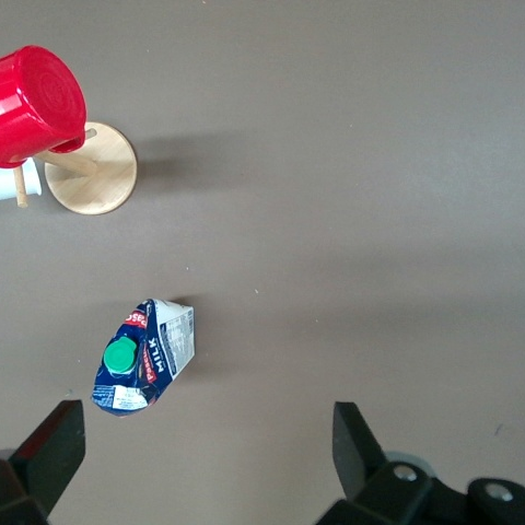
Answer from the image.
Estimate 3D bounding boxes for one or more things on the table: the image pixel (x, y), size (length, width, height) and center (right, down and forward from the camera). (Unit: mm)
- blue milk carton: [151, 348]; [95, 75, 203]; [-122, 93, 495] mm

